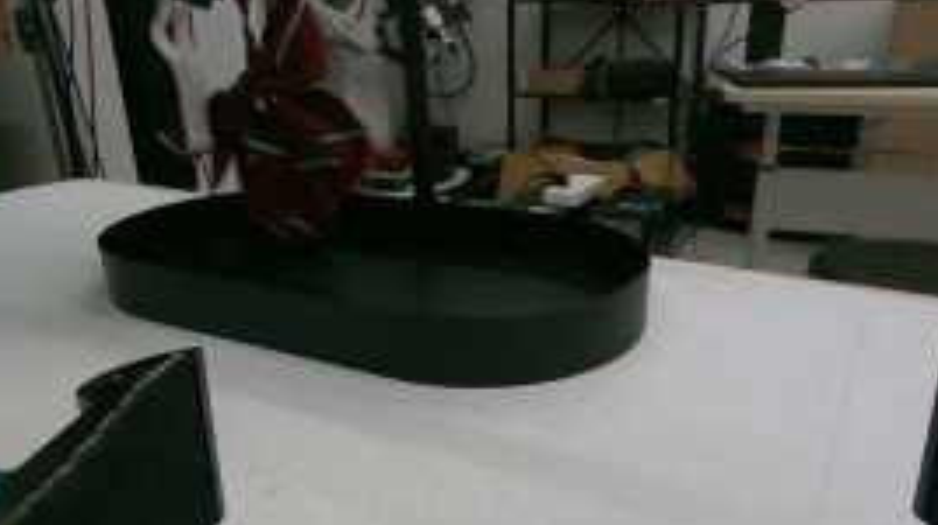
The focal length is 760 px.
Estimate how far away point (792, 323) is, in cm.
35.2
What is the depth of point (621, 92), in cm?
294.1
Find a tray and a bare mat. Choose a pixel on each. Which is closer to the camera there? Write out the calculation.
Tray: pixel (446, 327), depth: about 28.7 cm
Bare mat: pixel (481, 523), depth: about 21.8 cm
Depths: 21.8 < 28.7
Closer to the camera: bare mat
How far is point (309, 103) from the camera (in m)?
0.41
